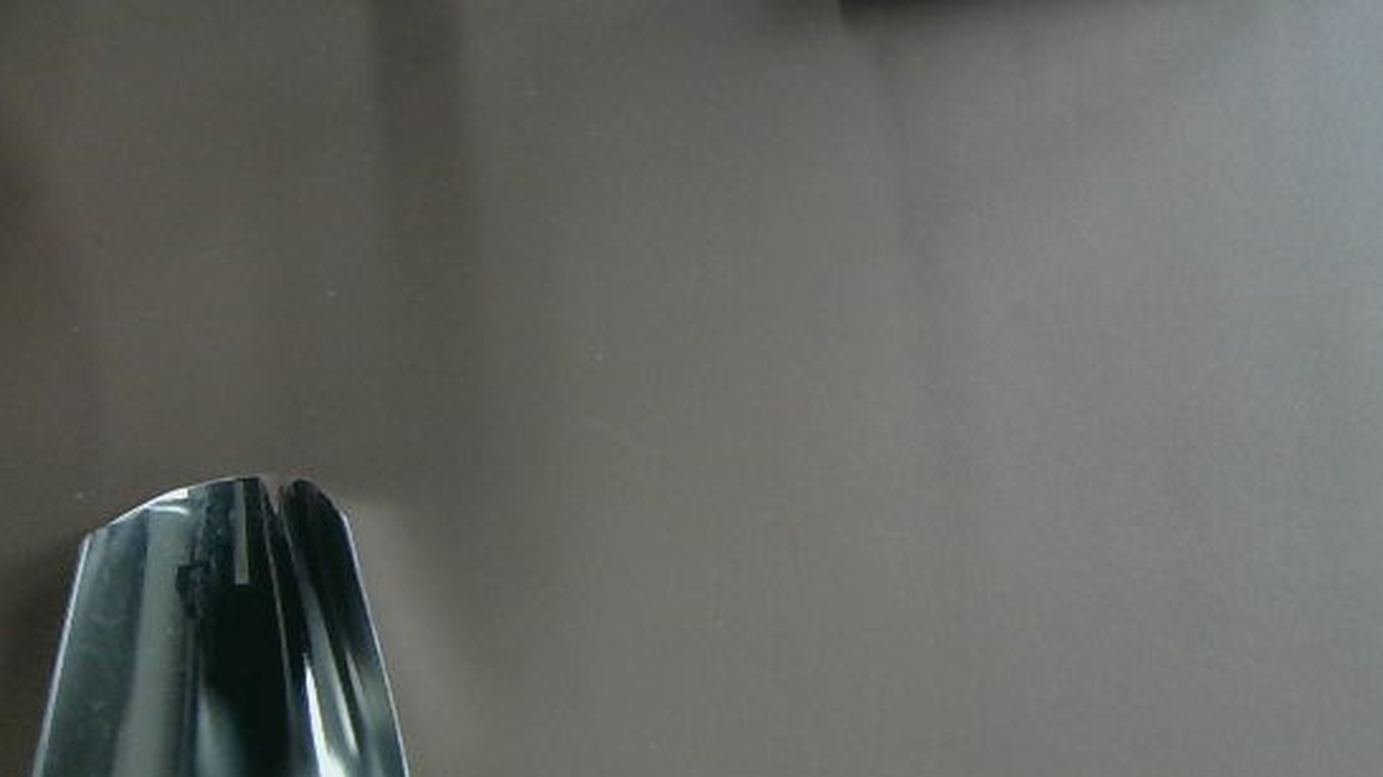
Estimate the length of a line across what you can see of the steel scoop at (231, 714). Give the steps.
Actual span ≈ 8.6 cm
Opposite edges: (46, 714), (393, 714)
Span in pixels = 393 - 46 = 347 px
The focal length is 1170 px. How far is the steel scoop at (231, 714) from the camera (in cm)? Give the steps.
Distance from the camera = focal length · actual span / span in pixels = 1170 · 8.6 / 347 = 29.0 cm
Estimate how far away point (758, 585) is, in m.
0.340
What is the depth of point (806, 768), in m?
0.337
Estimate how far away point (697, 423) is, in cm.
34.2
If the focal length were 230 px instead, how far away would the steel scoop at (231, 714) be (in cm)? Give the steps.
Distance from the camera = focal length · actual span / span in pixels = 230 · 8.6 / 347 = 5.7 cm
